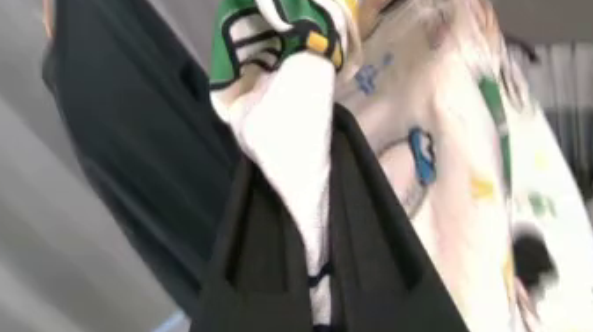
Input: I'm trying to figure out if the surface at (11, 174) or the surface at (201, 113) is closer to the camera. Which? Answer in JSON.
Output: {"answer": "surface at (201, 113)"}
Input: camera to the surface at (20, 136) distance pls
I need it in millimeters. Answer in JSON.
Output: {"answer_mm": 1136}
Input: The surface at (76, 4) — depth in millimeters? Answer in JSON.
Output: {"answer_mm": 564}
Input: As seen in the photo, which lies farther from the camera: the surface at (97, 4) or the surface at (556, 83)? Answer in JSON.
Output: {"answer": "surface at (556, 83)"}
Input: camera to the surface at (129, 313) distance pls
I need it in millimeters. Answer in JSON.
Output: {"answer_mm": 1450}
